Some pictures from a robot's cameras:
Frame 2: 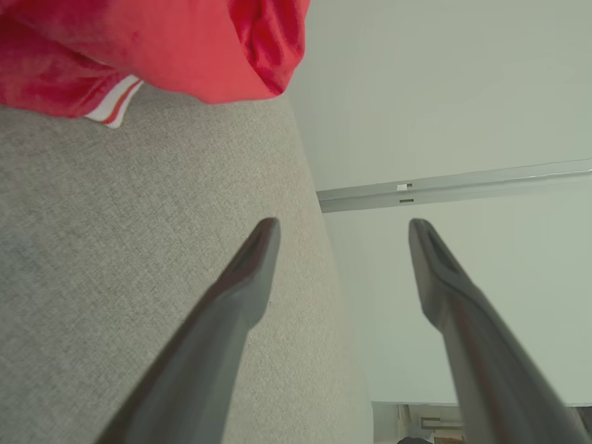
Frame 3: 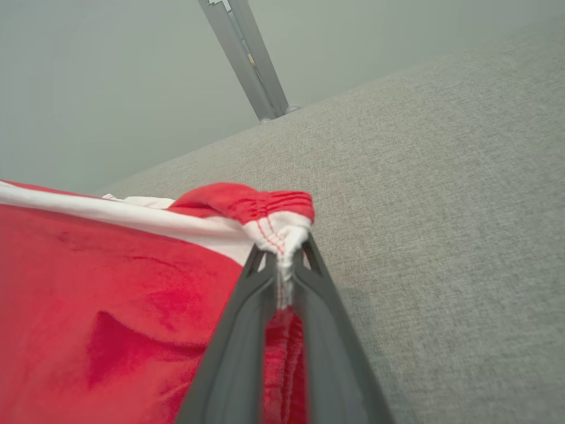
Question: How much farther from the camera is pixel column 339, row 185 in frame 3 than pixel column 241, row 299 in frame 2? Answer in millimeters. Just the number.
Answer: 117

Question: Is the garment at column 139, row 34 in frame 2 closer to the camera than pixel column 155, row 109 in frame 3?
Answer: Yes

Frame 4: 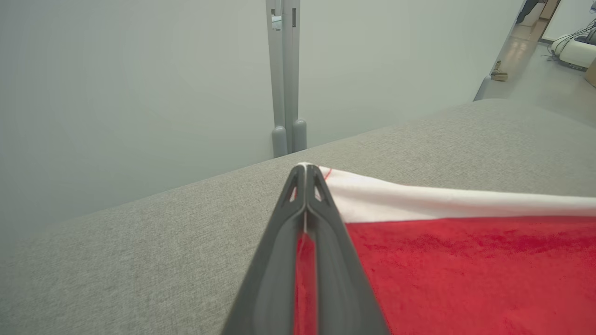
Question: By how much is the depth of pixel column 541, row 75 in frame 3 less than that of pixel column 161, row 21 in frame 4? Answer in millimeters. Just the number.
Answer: 157

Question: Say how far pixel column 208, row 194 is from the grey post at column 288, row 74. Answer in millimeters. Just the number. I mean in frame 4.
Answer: 362

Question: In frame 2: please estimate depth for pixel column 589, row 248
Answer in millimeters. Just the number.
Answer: 700

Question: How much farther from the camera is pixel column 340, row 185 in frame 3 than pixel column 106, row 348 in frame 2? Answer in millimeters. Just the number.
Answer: 42

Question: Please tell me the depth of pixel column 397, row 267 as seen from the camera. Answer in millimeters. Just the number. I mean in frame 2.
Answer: 895

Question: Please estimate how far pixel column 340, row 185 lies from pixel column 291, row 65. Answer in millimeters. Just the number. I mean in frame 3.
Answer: 463

